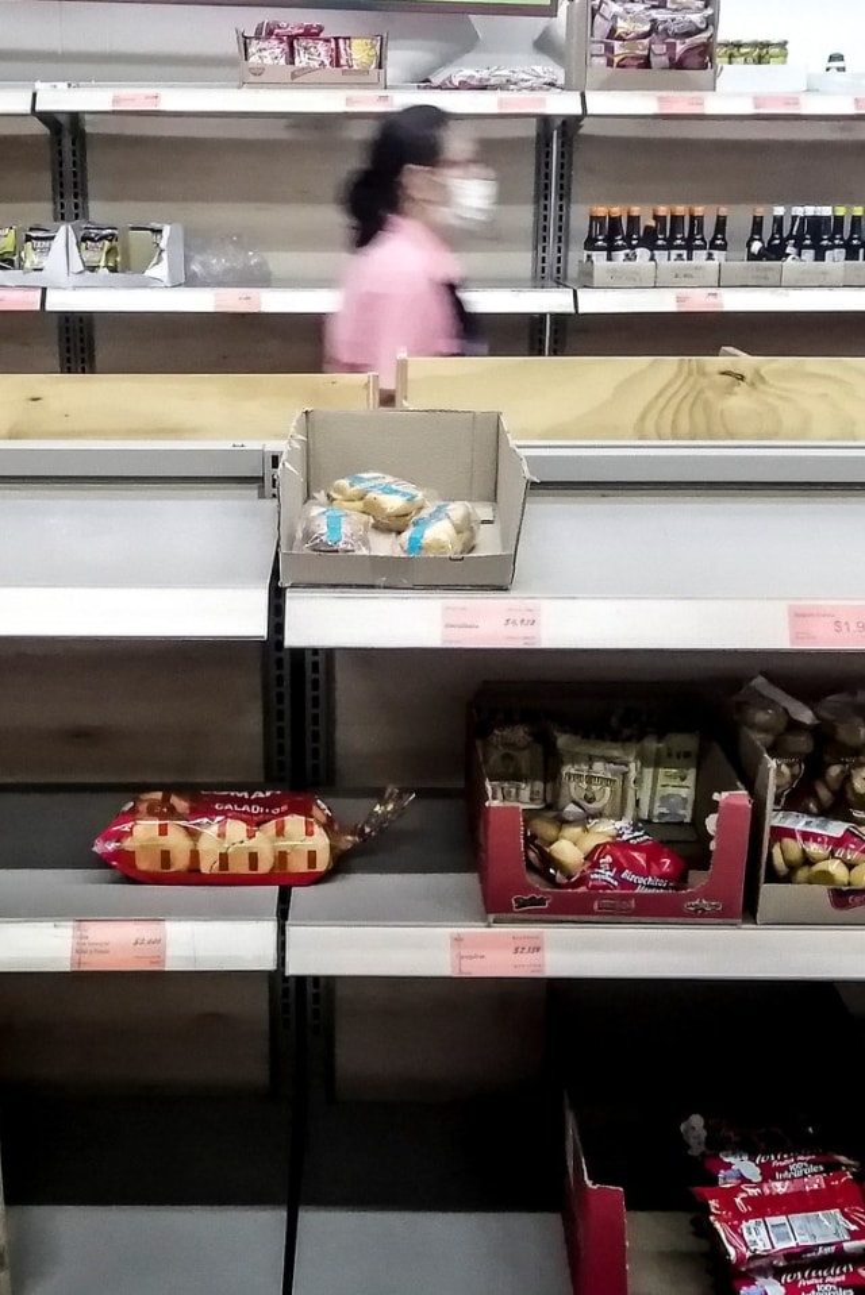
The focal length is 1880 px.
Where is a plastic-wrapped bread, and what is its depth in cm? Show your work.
Position in the image: (441, 532)
Opposite edges: (399, 544), (477, 521)
Size in the image = √((477 − 399)² + (544 − 521)²) = 81 px
True size ≈ 8.7 cm
Distance from the camera = focal length × true size ÷ size in the image = 1880 × 8.7 ÷ 81 = 201.9 cm
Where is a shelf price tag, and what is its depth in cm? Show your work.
Position in the image: (491, 624)
Opposite edges: (442, 624), (539, 623)
Size in the image = √((539 − 442)² + (624 − 623)²) = 97 px
True size ≈ 9.9 cm
Distance from the camera = focal length × true size ÷ size in the image = 1880 × 9.9 ÷ 97 = 191.9 cm
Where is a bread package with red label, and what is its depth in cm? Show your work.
Position in the image: (237, 836)
Opposite edges: (93, 844), (404, 809)
Size in the image = √((404 − 93)² + (844 − 809)²) = 313 px
True size ≈ 36.3 cm
Distance from the camera = focal length × true size ÷ size in the image = 1880 × 36.3 ÷ 313 = 218.0 cm
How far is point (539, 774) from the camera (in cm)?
228.9
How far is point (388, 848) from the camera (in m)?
2.289
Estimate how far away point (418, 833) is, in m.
2.342
